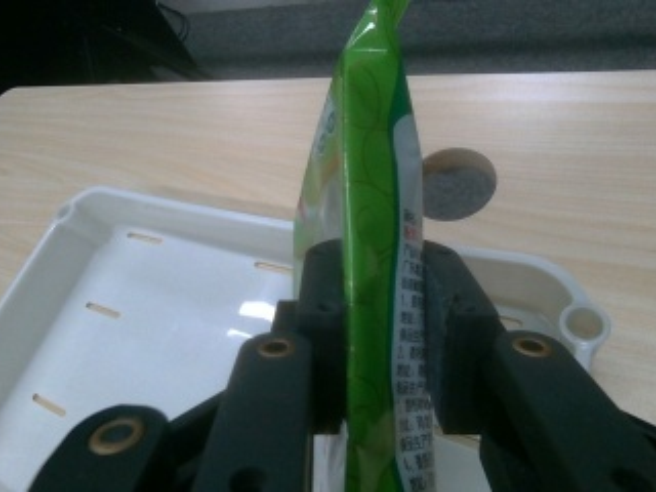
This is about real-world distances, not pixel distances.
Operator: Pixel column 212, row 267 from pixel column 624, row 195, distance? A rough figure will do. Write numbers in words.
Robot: Twenty-two centimetres.
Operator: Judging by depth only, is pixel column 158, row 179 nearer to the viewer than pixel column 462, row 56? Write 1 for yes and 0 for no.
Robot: 1
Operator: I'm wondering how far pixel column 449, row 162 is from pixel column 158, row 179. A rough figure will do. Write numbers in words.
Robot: Twenty-one centimetres.
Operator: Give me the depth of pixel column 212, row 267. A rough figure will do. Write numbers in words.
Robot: Twenty-seven centimetres.
